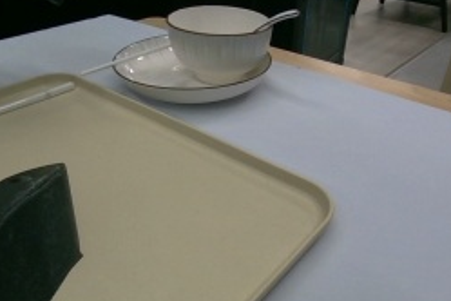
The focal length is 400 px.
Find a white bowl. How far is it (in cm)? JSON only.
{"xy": [220, 49], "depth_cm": 40.0}
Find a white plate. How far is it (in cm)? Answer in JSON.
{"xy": [153, 73], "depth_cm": 47.6}
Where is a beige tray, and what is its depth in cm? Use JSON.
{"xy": [200, 220], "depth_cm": 28.1}
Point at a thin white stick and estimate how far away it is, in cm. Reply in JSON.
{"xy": [67, 86], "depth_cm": 43.8}
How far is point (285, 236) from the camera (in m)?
0.27
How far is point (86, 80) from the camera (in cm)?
43.8
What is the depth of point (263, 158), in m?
0.32
